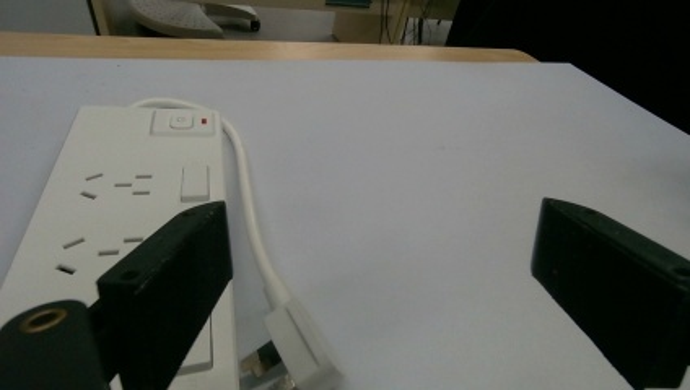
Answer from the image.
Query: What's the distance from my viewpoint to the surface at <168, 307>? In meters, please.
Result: 0.069m
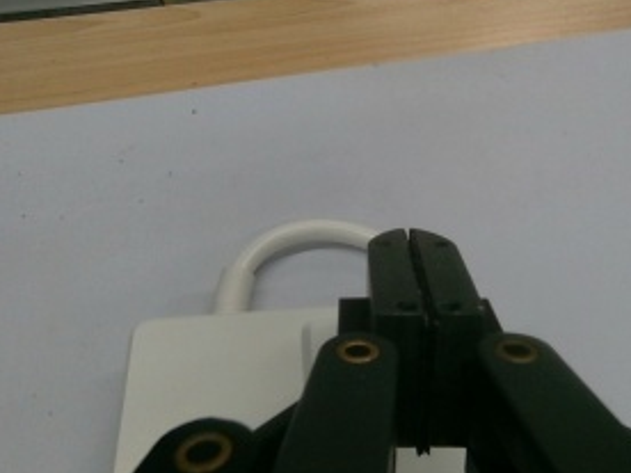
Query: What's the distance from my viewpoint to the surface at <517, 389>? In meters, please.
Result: 0.062m
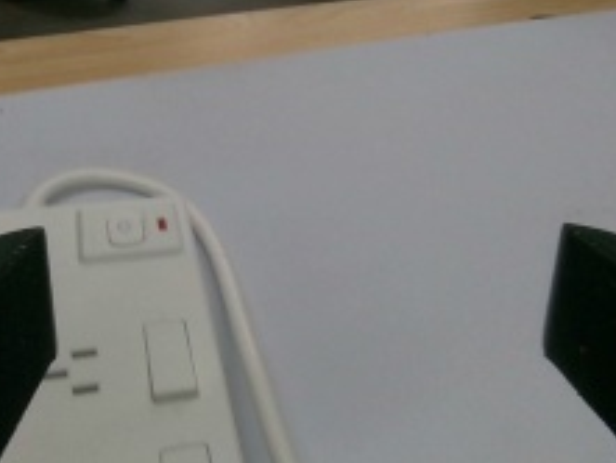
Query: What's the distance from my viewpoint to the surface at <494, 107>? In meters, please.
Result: 0.375m
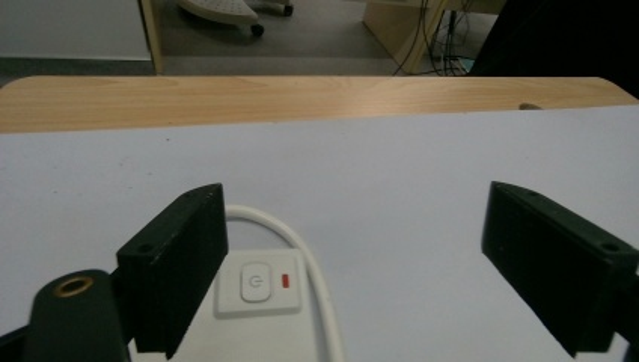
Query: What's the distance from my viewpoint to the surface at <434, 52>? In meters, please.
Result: 1.734m
